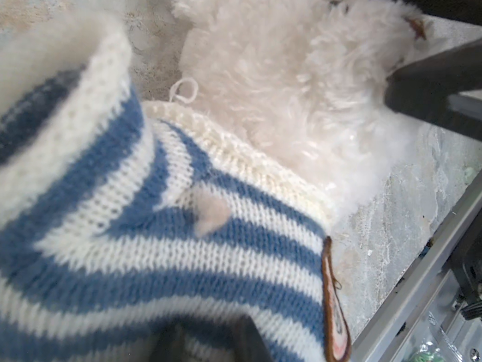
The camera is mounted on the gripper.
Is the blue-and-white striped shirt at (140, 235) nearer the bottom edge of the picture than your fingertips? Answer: No.
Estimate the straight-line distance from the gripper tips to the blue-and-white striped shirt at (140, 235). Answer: The fingertips are 0.043 meters from the blue-and-white striped shirt at (140, 235).
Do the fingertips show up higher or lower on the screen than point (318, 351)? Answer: In the camera image, the fingertips appear higher than point (318, 351).
